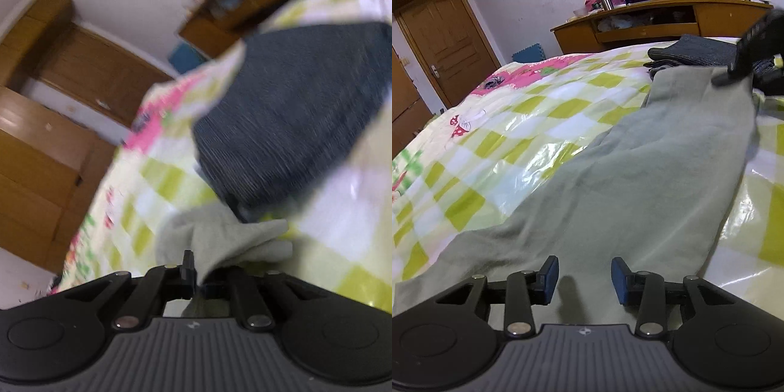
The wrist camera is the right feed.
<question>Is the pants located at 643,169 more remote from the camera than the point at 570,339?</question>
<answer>Yes</answer>
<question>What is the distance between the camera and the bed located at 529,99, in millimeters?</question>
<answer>Approximately 426 millimeters</answer>
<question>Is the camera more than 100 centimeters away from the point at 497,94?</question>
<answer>No</answer>
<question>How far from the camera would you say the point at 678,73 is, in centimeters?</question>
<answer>Approximately 23.7 centimeters</answer>
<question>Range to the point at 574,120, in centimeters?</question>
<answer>Approximately 30.2 centimeters</answer>
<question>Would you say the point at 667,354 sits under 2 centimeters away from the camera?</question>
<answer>No</answer>
